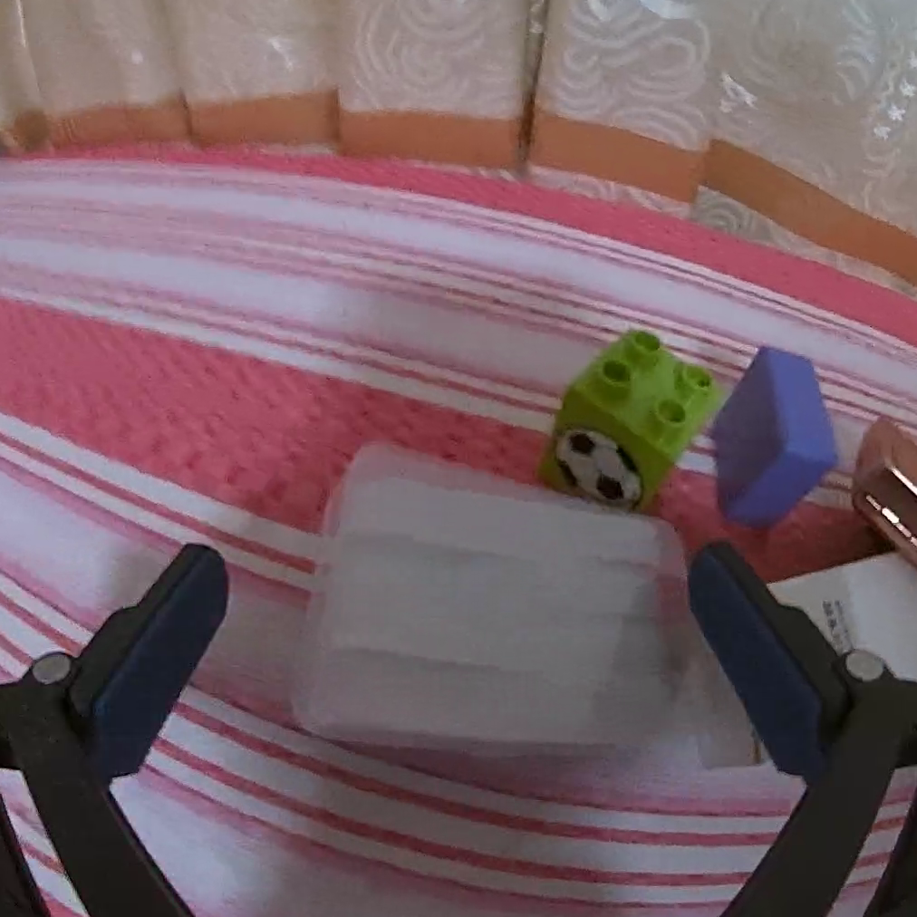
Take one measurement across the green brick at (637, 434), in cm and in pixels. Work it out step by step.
True span ≈ 3.0 cm
Edges: (570, 388), (676, 462)
Span in pixels = √((676 − 570)² + (462 − 388)²) = 129 px
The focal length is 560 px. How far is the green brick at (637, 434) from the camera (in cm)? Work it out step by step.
Distance from the camera = focal length × true span ÷ span in pixels = 560 × 3.0 ÷ 129 = 13.0 cm
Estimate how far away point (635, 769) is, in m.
0.101
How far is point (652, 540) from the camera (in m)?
0.116
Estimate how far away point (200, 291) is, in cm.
19.5
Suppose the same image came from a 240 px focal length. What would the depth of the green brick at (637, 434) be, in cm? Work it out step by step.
Distance from the camera = focal length × true span ÷ span in pixels = 240 × 3.0 ÷ 129 = 5.6 cm
